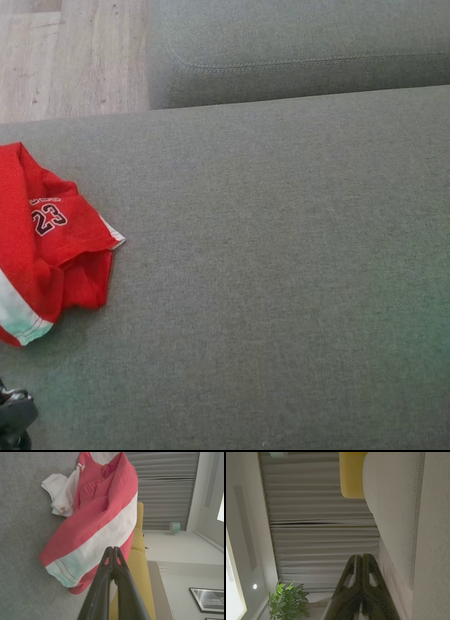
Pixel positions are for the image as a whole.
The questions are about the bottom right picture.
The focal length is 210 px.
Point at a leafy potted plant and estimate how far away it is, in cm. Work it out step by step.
Pixel: (287, 604)
Opposite edges: (268, 607), (306, 607)
Size in pixels = 306 − 268 = 38 px
Physical size ≈ 61.1 cm
Distance from the camera = focal length × physical size / size in pixels = 210 × 61.1 / 38 = 337.7 cm
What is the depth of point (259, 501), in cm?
360.5
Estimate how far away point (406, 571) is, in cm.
67.1
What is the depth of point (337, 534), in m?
3.864
